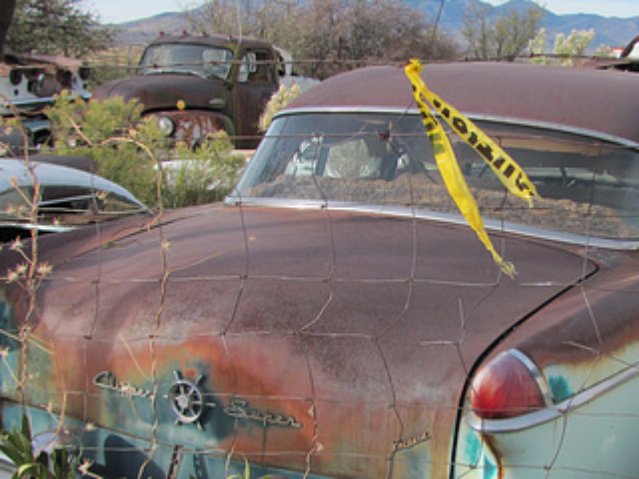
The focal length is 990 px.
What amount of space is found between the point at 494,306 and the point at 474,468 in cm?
50

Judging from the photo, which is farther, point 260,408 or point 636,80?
point 636,80

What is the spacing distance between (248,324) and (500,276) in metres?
0.76

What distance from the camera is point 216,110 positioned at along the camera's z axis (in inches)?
513

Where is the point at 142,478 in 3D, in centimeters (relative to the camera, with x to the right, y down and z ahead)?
(-50, 68, 288)

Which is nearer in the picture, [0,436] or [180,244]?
[0,436]

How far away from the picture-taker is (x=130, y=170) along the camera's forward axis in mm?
7845

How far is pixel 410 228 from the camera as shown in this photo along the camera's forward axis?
3.39 metres

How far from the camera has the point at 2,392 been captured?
323 centimetres

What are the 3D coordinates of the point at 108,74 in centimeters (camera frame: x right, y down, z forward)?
(-395, -312, 1976)

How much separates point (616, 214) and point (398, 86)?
1.05m

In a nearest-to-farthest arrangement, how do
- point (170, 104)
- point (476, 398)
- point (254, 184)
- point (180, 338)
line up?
point (476, 398) → point (180, 338) → point (254, 184) → point (170, 104)

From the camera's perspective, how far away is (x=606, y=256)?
10.5 feet

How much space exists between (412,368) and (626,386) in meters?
0.65

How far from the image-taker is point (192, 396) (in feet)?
8.97

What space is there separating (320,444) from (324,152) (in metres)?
1.67

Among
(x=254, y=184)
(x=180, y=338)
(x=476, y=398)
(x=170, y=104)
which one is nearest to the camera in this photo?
(x=476, y=398)

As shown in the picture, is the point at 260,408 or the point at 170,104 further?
the point at 170,104

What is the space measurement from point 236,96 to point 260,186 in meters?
9.40

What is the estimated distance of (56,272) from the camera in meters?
3.34

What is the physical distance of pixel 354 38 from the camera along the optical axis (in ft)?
87.3

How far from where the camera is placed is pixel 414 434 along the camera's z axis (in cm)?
245

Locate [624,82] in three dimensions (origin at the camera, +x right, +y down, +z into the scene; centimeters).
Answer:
(118, -61, 378)
